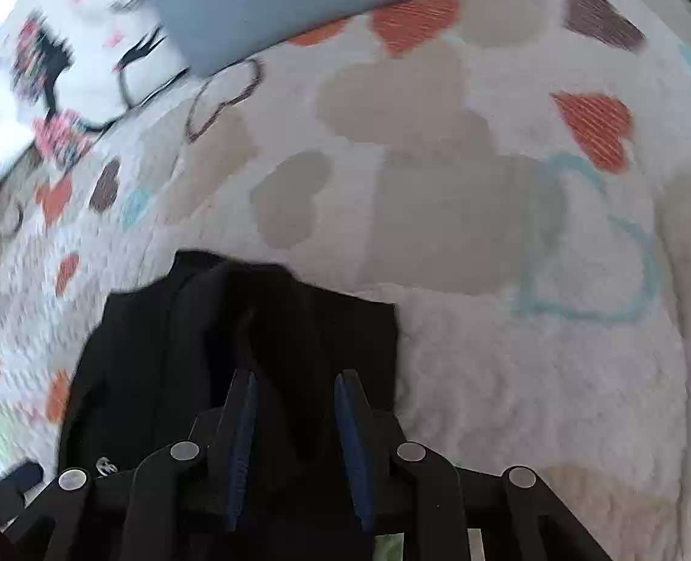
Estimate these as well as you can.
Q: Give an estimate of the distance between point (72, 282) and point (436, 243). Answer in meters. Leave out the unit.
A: 0.415
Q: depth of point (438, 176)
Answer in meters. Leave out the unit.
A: 0.212
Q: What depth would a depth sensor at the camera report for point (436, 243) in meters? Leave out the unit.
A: 0.198
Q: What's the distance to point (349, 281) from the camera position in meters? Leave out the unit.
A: 0.208
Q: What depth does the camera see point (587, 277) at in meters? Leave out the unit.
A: 0.160
